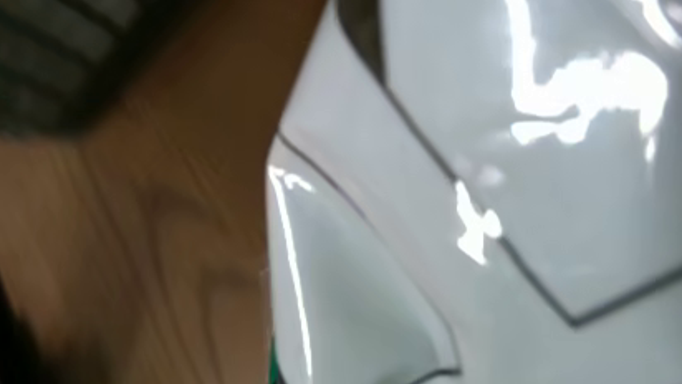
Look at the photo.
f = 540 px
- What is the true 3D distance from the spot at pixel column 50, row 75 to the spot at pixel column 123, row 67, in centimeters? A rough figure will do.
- Around 6 centimeters.
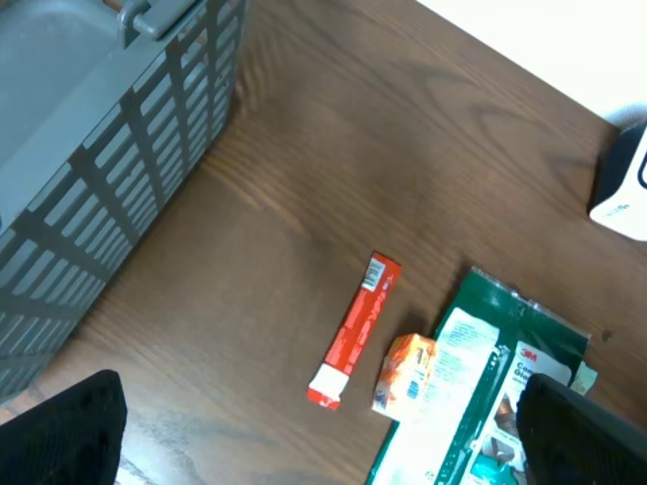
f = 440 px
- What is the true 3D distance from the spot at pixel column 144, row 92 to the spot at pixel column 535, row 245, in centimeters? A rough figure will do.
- Around 44 centimeters.
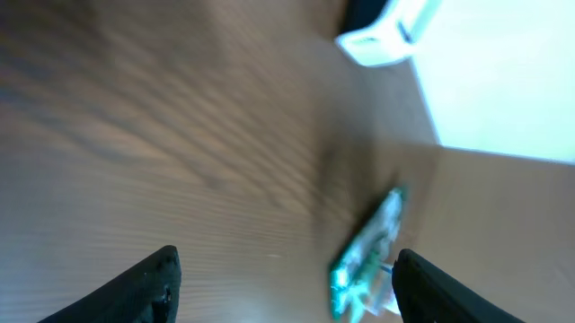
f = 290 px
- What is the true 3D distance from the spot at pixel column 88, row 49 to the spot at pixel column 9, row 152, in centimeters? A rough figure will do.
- Around 6 centimeters.
